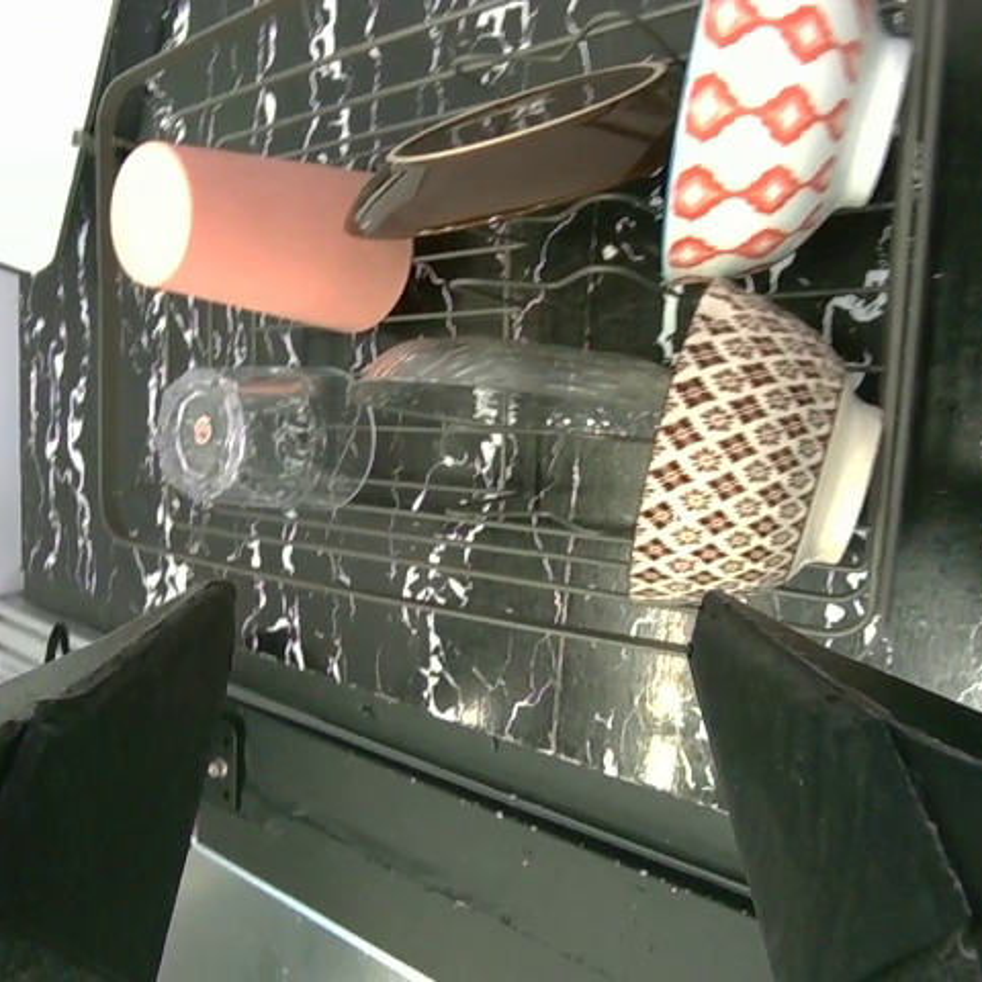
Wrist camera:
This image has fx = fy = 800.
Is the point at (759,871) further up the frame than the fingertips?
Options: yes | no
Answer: no
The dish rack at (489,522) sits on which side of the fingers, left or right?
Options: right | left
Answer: right
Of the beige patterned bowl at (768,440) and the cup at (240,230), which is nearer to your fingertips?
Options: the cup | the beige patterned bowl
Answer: the beige patterned bowl
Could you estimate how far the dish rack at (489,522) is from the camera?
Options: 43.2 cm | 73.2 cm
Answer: 43.2 cm
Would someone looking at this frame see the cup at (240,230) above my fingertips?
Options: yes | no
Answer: yes
